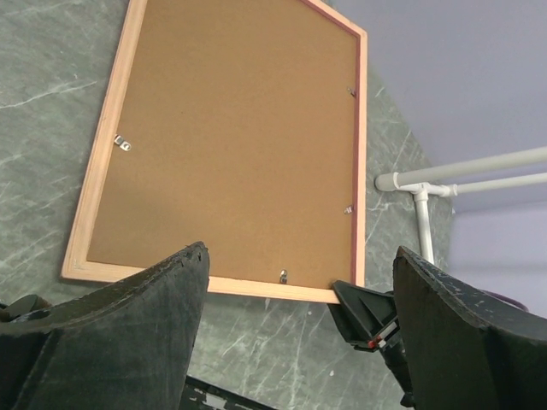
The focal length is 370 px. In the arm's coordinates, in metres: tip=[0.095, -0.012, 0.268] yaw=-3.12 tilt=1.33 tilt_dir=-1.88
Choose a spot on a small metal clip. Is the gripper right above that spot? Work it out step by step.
Small metal clip: pixel (119, 141)
Where the gripper would land: (63, 277)
Gap right in the image ~ 0.022 m
Gap up in the image ~ 0.127 m
Image right, in the arm's axes = (cos(yaw), sin(yaw)) = (cos(-3.12), sin(-3.12)) = (-1.000, -0.022)
Image up, in the arm's axes = (-sin(yaw), cos(yaw)) = (0.022, -1.000)
Move = gap right * image right + gap up * image up = 0.022 * (-1.000, -0.022) + 0.127 * (0.022, -1.000) = (-0.019, -0.127) m
Goal = tip + move = (0.095, -0.012) + (-0.019, -0.127) = (0.076, -0.139) m
Length of the move = sqrt((-0.019)**2 + (-0.127)**2) = 0.128 m
Lined up (within 0.02 m)? 0.128 >= 0.02, so no
